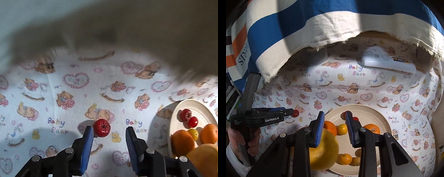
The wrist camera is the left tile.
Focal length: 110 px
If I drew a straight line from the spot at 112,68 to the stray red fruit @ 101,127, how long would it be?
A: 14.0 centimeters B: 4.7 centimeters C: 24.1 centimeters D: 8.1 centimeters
D
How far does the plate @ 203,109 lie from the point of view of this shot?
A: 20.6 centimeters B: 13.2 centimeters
A
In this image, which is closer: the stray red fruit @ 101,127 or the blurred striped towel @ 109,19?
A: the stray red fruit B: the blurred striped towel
B
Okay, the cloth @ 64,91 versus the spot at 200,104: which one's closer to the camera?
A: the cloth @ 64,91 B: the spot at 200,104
A
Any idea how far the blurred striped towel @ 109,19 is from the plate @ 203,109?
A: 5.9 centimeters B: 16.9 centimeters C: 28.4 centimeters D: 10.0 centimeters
C
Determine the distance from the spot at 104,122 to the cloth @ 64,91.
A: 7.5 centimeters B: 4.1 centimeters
A
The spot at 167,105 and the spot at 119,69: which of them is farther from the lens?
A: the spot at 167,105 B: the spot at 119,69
A
